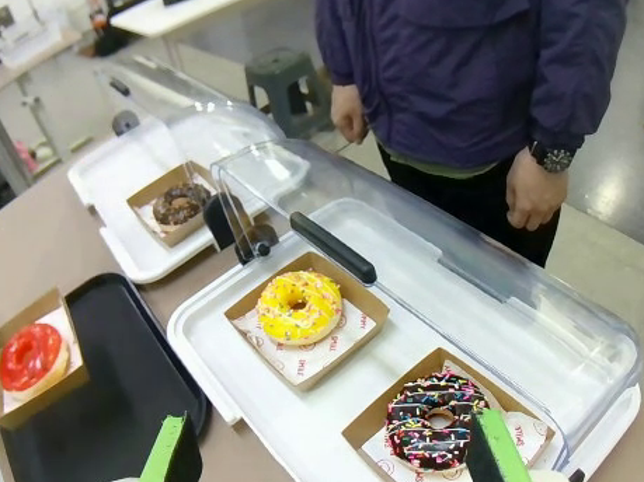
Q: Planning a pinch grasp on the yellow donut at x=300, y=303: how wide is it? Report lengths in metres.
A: 0.093 metres.
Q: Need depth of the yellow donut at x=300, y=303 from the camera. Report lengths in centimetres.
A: 56.4 centimetres.
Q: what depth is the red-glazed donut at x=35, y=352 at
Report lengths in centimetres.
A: 45.9 centimetres.
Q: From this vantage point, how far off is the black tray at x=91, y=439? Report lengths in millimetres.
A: 502 millimetres.
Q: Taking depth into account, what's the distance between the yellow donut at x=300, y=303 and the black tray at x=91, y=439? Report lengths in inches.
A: 11.7 inches.
